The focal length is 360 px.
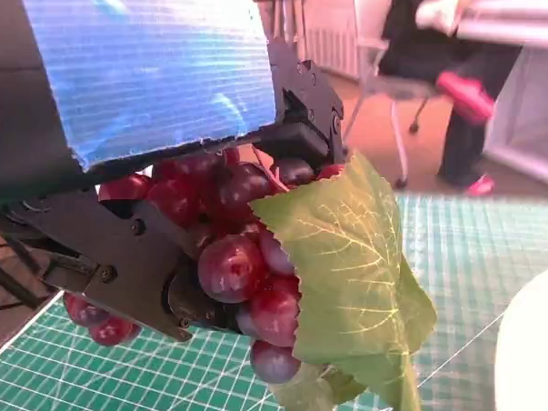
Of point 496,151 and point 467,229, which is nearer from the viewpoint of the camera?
point 467,229

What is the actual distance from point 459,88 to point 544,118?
0.63m

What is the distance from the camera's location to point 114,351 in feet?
0.77

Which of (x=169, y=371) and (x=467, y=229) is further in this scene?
(x=467, y=229)

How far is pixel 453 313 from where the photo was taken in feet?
0.77

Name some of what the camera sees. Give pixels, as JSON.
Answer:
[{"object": "grapes", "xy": [225, 248]}]

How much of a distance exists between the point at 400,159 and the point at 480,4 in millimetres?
805

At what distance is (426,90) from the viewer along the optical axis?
1448mm

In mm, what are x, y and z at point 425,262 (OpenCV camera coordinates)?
(119, 45, 278)

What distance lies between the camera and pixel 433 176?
68.57 inches

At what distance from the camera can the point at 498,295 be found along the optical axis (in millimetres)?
242

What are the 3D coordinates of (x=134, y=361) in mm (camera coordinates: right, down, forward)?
(-89, 99, 226)

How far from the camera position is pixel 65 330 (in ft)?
0.84

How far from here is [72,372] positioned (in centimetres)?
22.5

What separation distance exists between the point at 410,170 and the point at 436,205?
159.4 cm

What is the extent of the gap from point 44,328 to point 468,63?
1584mm

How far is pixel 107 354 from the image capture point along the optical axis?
0.763 ft
